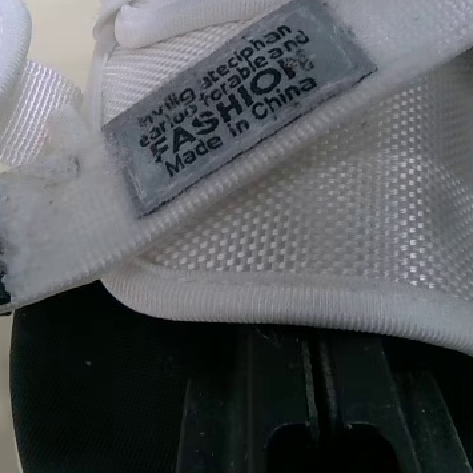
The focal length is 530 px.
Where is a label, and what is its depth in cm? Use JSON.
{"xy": [296, 60], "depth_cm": 7.3}
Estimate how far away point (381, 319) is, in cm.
6.7
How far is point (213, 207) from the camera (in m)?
0.073
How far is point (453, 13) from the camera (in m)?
0.072
